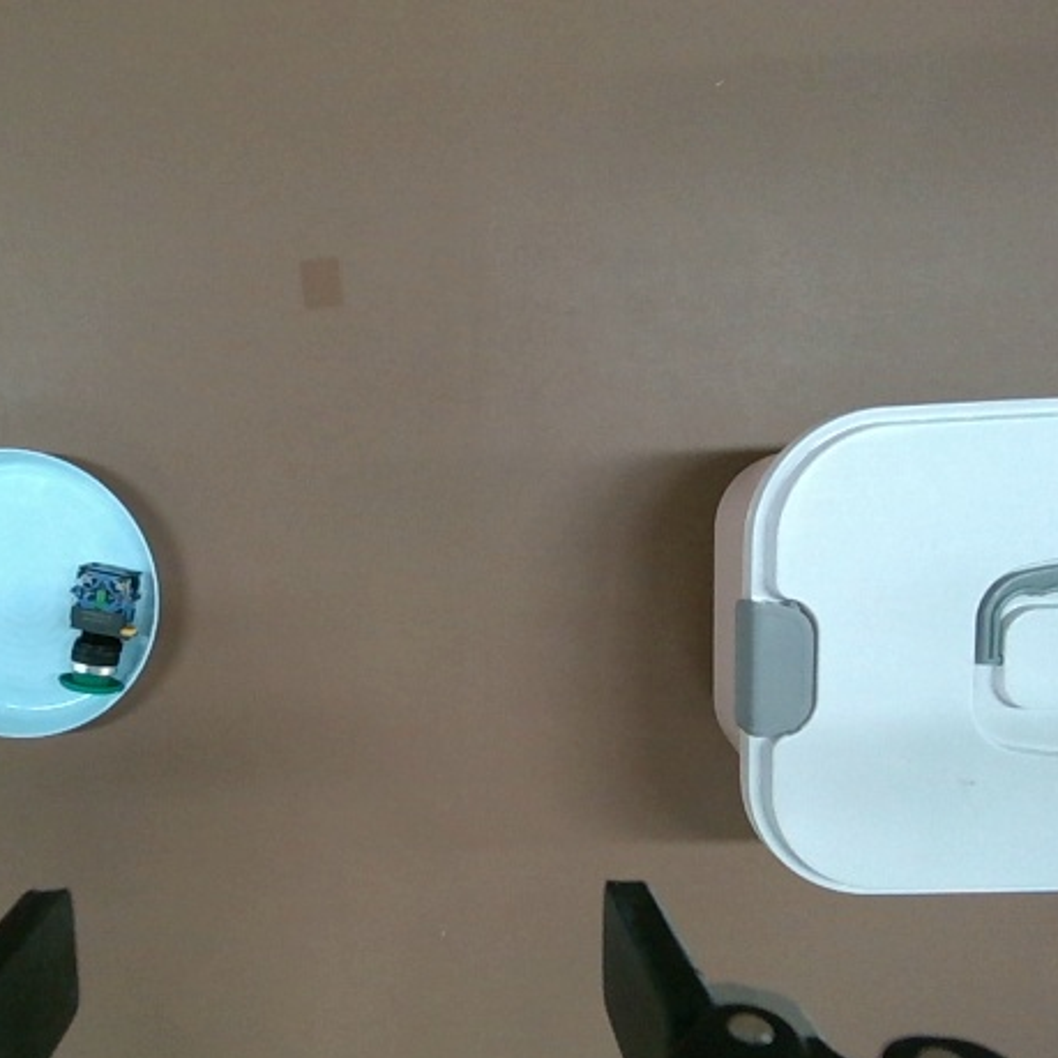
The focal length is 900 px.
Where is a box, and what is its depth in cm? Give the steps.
Pixel: (948, 669)
Opposite edges: (923, 406), (923, 893)
Apparent size = 893 - 406 = 487 px
True size ≈ 23.4 cm
Depth = focal length × true size / apparent size = 900 × 23.4 / 487 = 43.2 cm
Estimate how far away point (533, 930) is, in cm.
59.9
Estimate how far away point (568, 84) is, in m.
0.533
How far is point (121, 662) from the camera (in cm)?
56.6
